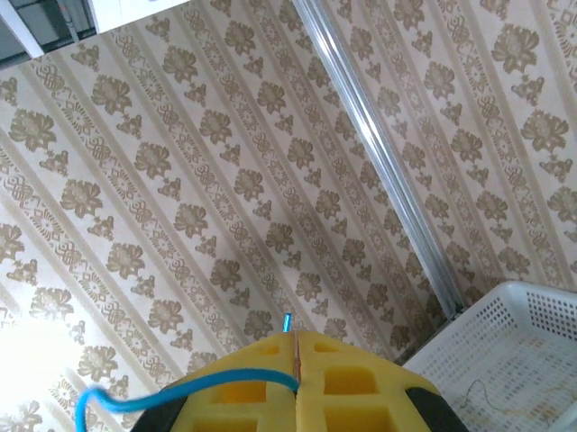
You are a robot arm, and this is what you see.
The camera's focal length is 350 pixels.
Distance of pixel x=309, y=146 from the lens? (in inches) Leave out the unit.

31.6

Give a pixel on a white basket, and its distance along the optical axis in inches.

x=528, y=351, 27.6 in

